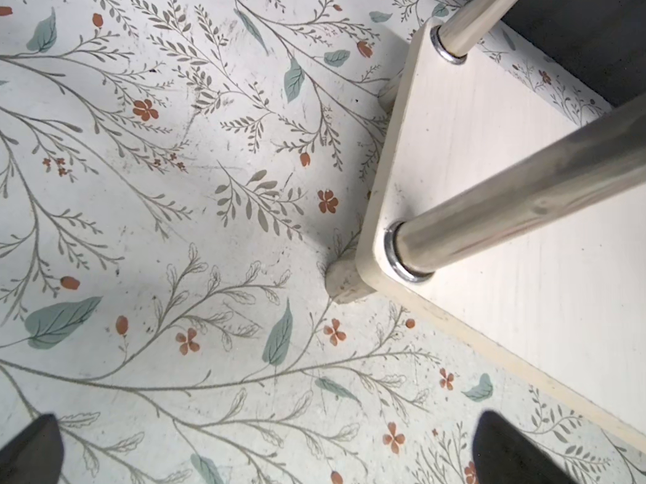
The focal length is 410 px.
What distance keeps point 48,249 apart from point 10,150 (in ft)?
0.174

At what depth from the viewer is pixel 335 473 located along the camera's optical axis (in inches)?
9.03

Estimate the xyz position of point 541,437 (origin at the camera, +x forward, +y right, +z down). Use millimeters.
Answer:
(313, 142, 120)

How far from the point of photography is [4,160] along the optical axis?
0.602 feet

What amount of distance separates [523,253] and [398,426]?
0.117 metres

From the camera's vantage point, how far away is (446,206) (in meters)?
0.185

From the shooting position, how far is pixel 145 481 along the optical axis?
18.3 cm

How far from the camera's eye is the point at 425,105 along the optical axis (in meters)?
0.257

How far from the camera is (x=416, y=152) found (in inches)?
9.39

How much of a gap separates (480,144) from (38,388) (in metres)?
0.268

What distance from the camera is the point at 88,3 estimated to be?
230mm

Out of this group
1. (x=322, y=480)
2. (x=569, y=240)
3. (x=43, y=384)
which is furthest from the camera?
(x=569, y=240)

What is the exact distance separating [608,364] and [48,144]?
325 millimetres

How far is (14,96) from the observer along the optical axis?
19.3cm

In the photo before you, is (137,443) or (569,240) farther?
(569,240)

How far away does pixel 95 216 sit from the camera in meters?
0.200

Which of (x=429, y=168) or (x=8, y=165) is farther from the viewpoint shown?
(x=429, y=168)

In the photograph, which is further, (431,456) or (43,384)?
(431,456)

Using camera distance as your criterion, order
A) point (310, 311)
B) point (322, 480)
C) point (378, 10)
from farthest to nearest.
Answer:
point (378, 10) → point (310, 311) → point (322, 480)

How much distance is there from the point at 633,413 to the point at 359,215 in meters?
0.177

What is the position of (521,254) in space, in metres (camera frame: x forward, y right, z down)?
(0.256, 0.111, 0.005)

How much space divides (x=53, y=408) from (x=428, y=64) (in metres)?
0.273

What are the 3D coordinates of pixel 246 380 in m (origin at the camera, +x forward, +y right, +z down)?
(0.218, -0.041, 0.066)
